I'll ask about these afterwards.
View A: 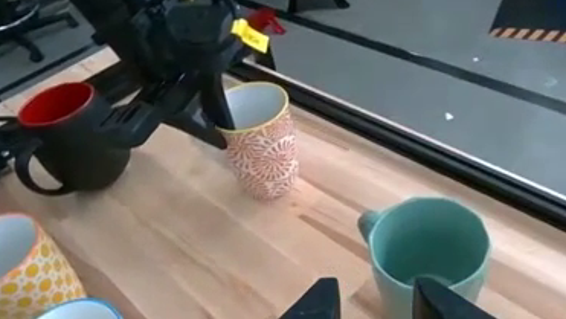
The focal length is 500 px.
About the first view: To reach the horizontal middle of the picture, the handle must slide right.
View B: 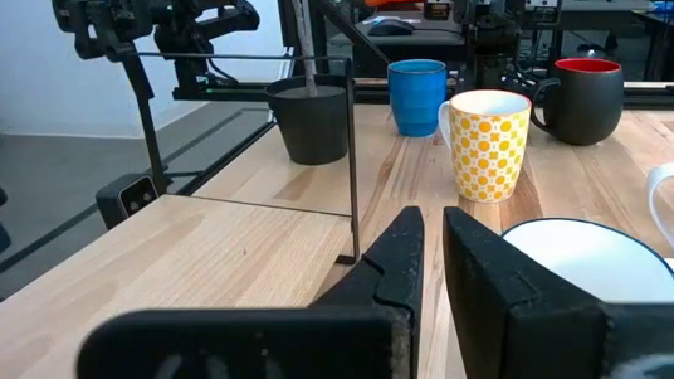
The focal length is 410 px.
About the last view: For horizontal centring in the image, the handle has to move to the left.
